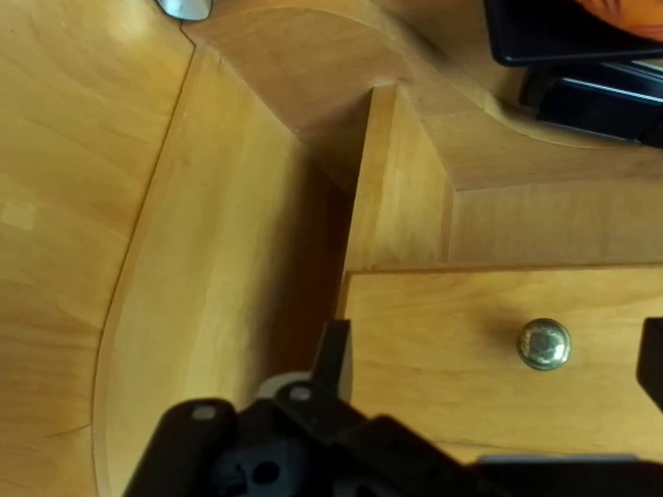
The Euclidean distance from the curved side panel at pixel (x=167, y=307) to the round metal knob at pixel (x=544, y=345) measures 203 mm.
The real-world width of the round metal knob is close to 21 mm.
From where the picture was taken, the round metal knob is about 216 mm away.
